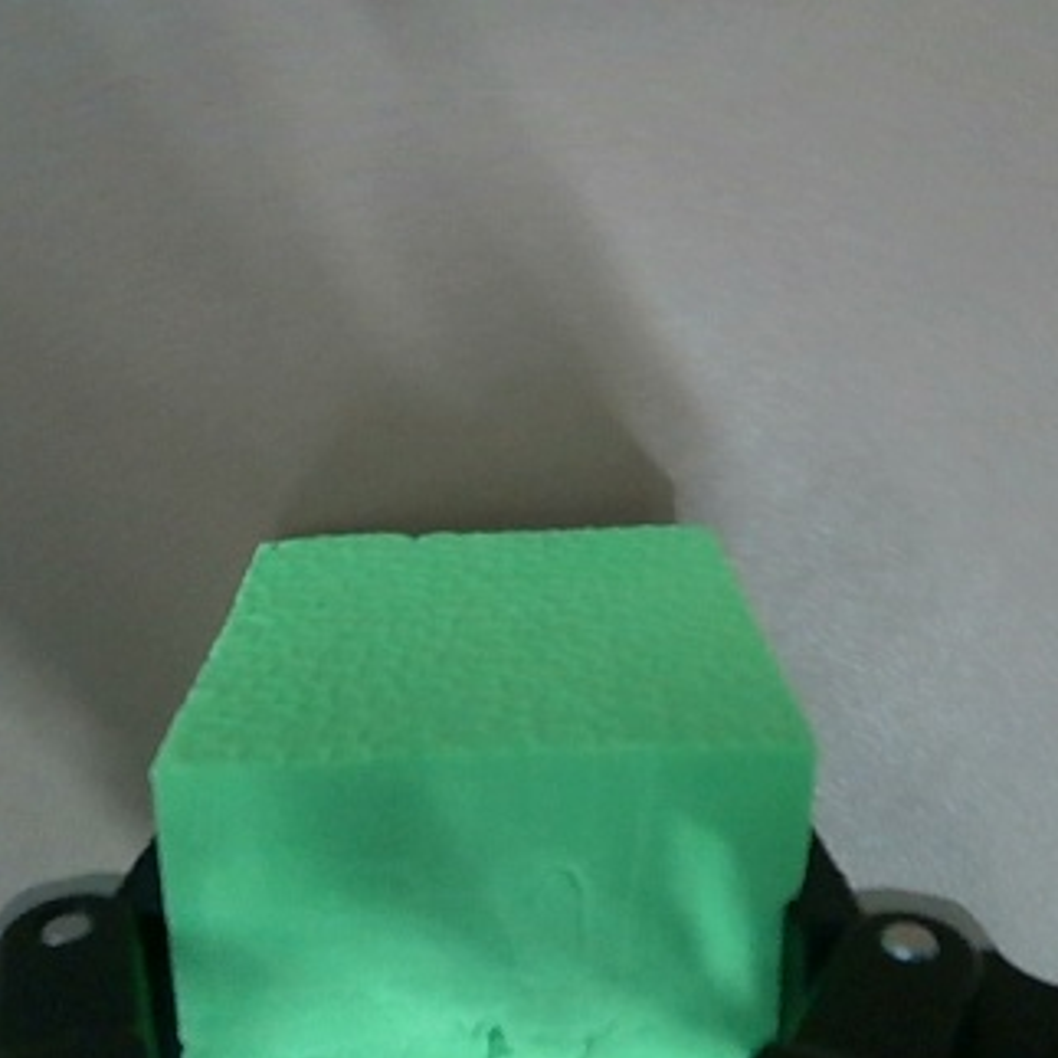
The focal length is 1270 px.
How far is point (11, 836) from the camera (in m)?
0.171
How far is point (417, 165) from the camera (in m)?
0.159
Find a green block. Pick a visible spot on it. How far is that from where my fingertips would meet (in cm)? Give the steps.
Where the fingertips would meet: at (497, 857), depth ≈ 16.4 cm
Green block: at (483, 781), depth ≈ 11.5 cm
Ahead = object depth - fingertip depth = 11.5 - 16.4 = -4.9 cm
Right of the fingertips ≈ 0.2 cm
Down from the fingertips ≈ -2.6 cm
Straight-line distance = √(ahead² + right² + down²) = √((-4.9)² + 0.2² + (-2.6)²) = 5.6 cm
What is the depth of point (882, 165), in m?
0.169
